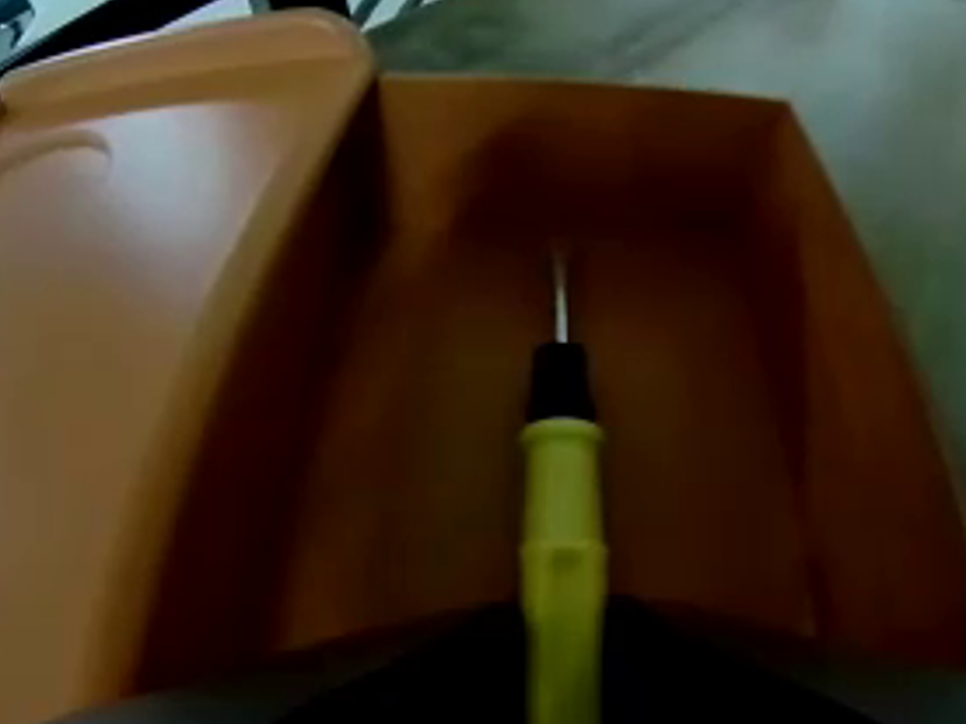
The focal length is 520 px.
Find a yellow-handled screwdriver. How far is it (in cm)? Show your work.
Location: (558, 596)
Edges: (519, 578), (607, 578)
Span in pixels = 607 - 519 = 88 px
Actual span ≈ 1.8 cm
Depth = focal length × actual span / span in pixels = 520 × 1.8 / 88 = 10.6 cm
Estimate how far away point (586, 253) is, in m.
0.16
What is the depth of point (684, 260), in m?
0.16
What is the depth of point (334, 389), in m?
0.13
